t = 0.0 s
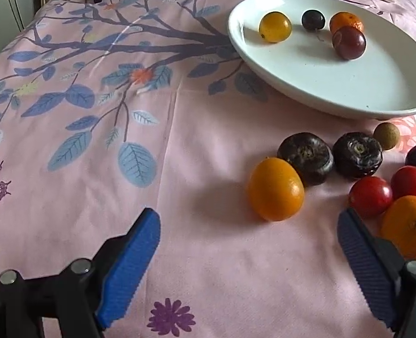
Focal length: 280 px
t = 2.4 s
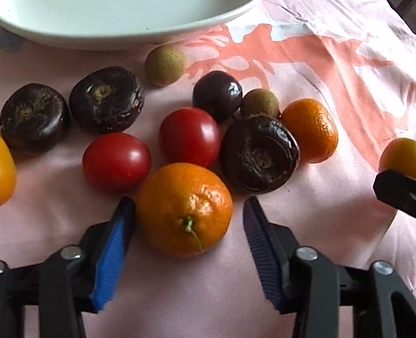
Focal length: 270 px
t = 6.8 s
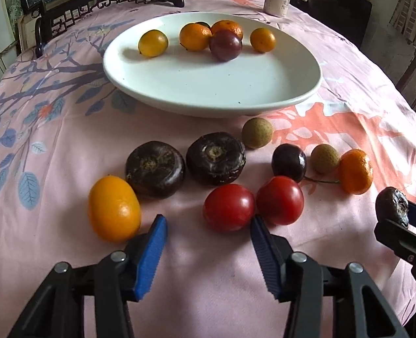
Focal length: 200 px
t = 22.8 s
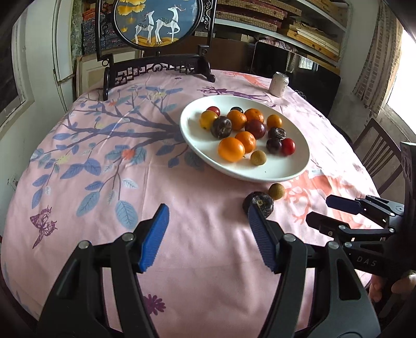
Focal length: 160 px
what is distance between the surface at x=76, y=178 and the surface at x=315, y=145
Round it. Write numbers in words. fifty-one centimetres
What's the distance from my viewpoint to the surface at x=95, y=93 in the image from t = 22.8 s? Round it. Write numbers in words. forty centimetres
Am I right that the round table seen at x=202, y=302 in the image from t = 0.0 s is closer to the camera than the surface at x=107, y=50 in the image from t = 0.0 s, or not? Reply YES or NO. YES
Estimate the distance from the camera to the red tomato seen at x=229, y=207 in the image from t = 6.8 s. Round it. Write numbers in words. eleven centimetres
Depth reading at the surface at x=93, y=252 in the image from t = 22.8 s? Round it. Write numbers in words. six centimetres
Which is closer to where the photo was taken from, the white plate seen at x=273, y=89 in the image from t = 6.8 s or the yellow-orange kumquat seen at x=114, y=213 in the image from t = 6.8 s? the yellow-orange kumquat
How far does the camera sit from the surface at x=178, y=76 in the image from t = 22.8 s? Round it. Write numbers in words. fifty-three centimetres
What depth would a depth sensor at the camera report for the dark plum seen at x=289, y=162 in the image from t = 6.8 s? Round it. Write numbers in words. fourteen centimetres
